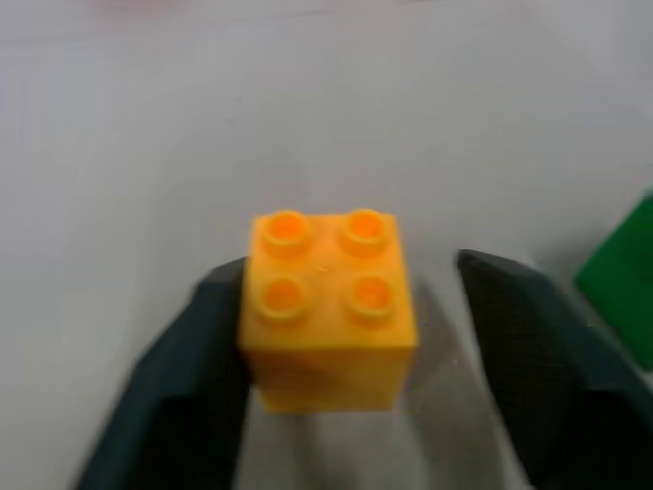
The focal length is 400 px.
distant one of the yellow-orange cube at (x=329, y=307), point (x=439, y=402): point (x=439, y=402)
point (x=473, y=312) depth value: 9.9 cm
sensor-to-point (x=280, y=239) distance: 8.8 cm
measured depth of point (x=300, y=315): 7.5 cm
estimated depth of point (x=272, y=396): 9.1 cm
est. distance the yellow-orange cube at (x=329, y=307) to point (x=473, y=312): 4.1 cm
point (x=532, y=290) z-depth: 7.3 cm
